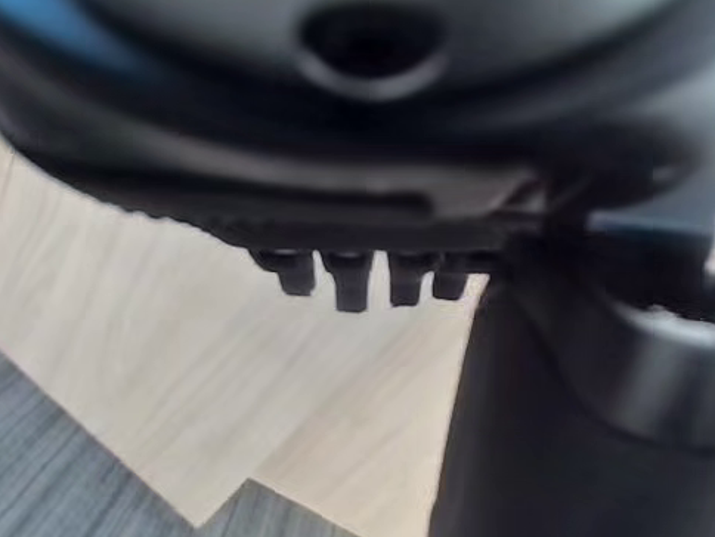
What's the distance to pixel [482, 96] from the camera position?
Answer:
About 8.7cm.
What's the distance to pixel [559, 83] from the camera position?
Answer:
About 8.5cm.
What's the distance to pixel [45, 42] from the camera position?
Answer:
About 8.9cm.
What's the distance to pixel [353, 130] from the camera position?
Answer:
About 9.2cm.
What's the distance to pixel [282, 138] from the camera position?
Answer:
About 9.4cm.
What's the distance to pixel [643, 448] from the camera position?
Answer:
About 8.0cm.
